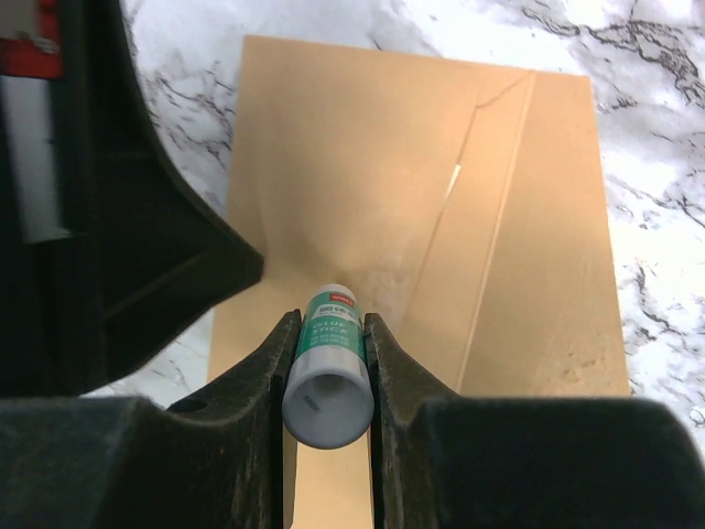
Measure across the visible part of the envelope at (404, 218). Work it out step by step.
Actual size ≈ 15.0 cm
Endpoints: (228, 206), (607, 233)
Size in the image = √((607 - 228)² + (233 - 206)²) = 380 px
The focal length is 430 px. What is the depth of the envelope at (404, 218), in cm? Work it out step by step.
Depth = focal length · actual size / size in the image = 430 · 15.0 / 380 = 17.0 cm
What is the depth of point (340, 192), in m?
0.17
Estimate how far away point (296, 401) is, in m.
0.09
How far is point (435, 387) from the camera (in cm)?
8.4
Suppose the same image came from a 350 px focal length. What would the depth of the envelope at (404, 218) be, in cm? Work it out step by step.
Depth = focal length · actual size / size in the image = 350 · 15.0 / 380 = 13.8 cm
